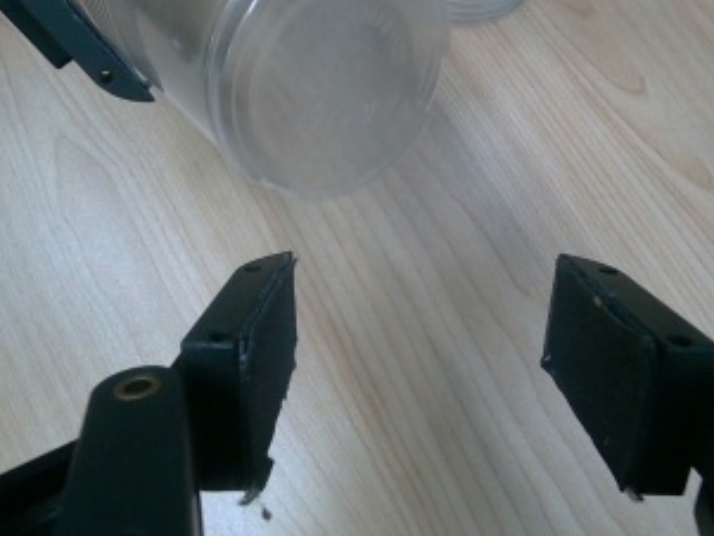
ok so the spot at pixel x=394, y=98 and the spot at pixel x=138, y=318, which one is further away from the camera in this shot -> the spot at pixel x=138, y=318
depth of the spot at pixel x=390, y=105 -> around 10.6 cm
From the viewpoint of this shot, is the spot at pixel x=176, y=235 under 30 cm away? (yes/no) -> yes
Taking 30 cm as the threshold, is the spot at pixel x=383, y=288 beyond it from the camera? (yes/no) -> no
